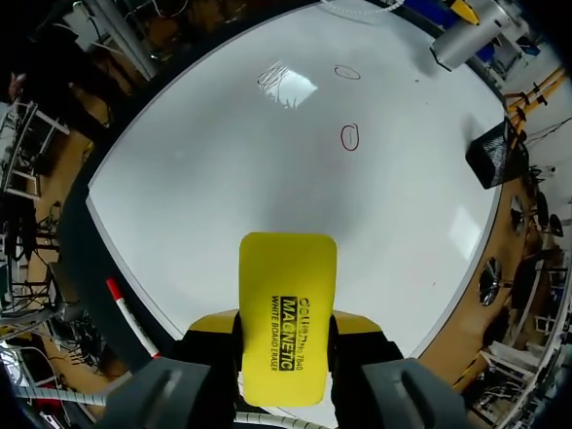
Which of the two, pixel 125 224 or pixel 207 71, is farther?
pixel 207 71

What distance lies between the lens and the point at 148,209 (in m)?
0.234

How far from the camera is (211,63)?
0.275m

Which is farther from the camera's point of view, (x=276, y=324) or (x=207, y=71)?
(x=207, y=71)

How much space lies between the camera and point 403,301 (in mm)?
204

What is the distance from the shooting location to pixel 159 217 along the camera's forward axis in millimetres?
232

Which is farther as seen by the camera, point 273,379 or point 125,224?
point 125,224

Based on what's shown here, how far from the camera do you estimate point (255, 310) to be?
0.086 m

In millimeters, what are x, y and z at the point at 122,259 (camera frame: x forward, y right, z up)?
(224, -240, -62)

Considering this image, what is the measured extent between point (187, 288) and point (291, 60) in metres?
0.368

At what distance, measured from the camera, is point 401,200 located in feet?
0.736

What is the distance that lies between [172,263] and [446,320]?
38.1 centimetres

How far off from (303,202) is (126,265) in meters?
0.261

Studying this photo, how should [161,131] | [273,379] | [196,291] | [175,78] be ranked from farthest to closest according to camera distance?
[175,78] → [161,131] → [196,291] → [273,379]

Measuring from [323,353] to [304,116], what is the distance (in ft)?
0.840

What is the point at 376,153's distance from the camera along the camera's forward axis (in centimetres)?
23.5

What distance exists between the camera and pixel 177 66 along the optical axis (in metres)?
0.282

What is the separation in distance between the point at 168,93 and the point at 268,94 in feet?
0.601

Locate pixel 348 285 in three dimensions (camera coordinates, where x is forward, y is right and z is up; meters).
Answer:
(0.211, 0.070, -0.078)

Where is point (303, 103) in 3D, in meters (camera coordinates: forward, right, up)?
(0.250, 0.024, 0.151)

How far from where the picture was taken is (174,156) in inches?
9.64

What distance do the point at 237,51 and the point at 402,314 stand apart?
0.485 m

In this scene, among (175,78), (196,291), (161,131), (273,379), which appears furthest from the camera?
(175,78)
